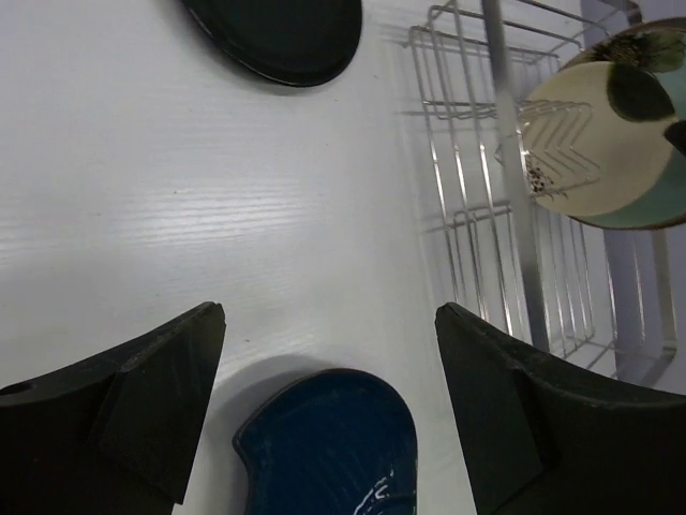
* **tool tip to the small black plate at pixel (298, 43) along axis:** 22.8 centimeters
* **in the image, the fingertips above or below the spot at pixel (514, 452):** Above
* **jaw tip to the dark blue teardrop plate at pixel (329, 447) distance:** 17.4 centimeters
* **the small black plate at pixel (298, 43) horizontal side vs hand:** Left
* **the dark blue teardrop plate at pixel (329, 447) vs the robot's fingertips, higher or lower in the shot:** Lower
